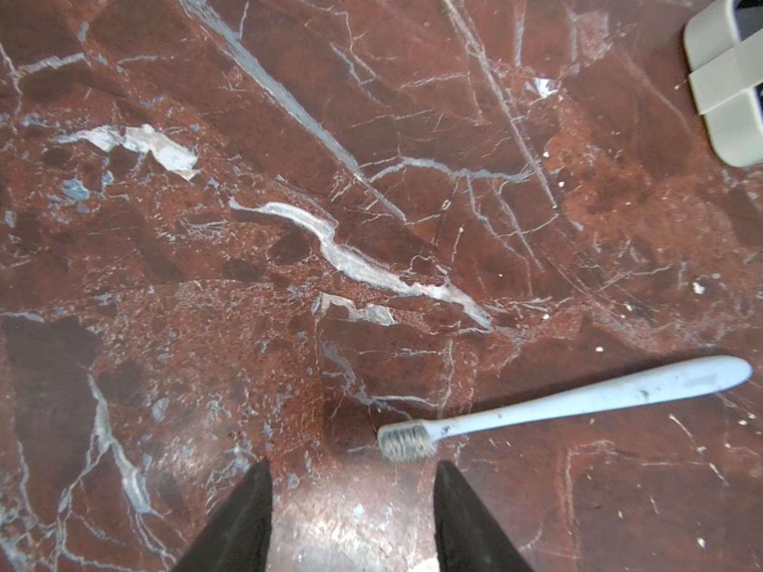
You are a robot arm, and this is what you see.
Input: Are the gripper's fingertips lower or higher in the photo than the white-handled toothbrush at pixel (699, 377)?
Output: lower
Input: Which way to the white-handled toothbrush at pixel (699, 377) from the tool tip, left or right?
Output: right
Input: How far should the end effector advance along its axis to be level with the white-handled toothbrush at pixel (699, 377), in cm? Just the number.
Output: 6.0
